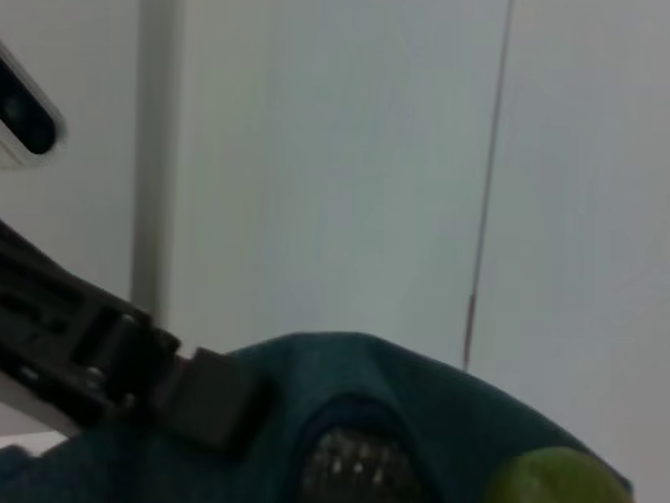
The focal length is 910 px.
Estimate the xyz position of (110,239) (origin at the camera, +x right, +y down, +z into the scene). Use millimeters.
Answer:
(-295, -16, 1206)

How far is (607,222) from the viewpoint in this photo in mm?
424

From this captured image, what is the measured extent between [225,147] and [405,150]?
354mm

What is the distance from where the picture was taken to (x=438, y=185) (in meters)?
0.547

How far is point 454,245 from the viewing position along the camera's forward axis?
53.6 cm

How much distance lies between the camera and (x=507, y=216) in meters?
0.490

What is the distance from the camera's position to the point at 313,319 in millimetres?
731

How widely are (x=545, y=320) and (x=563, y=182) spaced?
7.2 cm

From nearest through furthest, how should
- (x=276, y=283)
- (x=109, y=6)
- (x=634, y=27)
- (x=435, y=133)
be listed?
(x=634, y=27)
(x=435, y=133)
(x=276, y=283)
(x=109, y=6)

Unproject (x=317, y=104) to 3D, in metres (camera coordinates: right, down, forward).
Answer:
(-0.013, -0.112, 0.694)

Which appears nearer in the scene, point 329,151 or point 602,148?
point 602,148

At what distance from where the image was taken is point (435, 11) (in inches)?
21.34

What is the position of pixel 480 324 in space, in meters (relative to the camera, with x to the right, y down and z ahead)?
(0.082, 0.041, 0.518)

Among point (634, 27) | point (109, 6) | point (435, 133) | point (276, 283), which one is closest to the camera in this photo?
point (634, 27)

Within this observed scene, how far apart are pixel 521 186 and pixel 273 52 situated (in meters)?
0.353

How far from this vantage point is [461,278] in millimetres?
532

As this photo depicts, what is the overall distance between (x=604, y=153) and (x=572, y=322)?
0.276 feet

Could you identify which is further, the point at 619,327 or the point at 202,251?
the point at 202,251

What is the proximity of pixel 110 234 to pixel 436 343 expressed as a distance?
73.9 centimetres

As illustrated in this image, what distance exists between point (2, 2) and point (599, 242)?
86.9cm

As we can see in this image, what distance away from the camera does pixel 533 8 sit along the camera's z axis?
0.467 meters

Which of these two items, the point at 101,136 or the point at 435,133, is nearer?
the point at 435,133

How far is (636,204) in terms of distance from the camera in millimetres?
409
